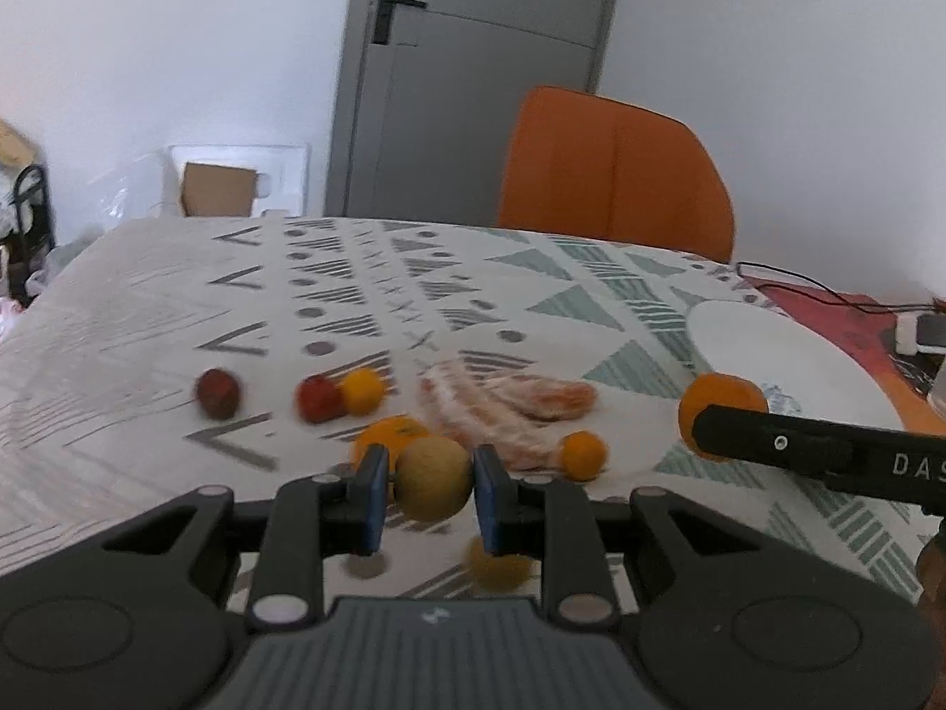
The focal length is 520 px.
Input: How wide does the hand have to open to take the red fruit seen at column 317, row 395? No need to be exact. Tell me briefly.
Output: About 2 cm across.
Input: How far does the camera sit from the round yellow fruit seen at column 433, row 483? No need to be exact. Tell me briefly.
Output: About 13 cm from the camera.
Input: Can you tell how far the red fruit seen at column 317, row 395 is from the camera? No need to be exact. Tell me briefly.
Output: About 25 cm from the camera.
